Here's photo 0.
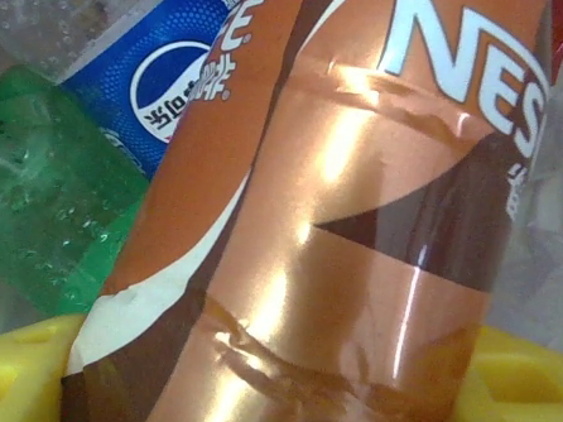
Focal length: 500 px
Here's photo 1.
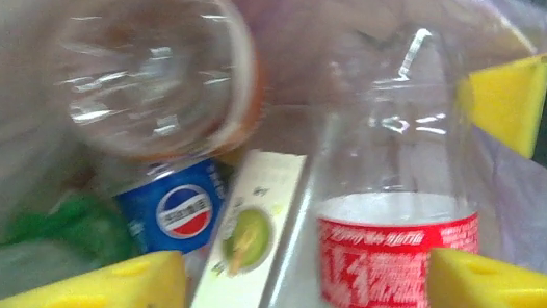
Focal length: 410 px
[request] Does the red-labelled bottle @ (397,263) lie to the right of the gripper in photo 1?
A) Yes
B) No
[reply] A
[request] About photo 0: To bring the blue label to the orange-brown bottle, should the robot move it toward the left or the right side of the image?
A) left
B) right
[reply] B
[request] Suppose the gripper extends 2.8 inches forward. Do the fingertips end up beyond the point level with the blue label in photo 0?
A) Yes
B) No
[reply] A
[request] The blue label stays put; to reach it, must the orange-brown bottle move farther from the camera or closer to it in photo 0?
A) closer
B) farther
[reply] B
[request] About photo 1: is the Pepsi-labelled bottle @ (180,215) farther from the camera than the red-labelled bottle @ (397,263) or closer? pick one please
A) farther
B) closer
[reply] A
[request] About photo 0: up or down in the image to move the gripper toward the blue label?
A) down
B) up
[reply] B
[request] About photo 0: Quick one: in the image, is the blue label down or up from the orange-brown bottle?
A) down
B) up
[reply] B
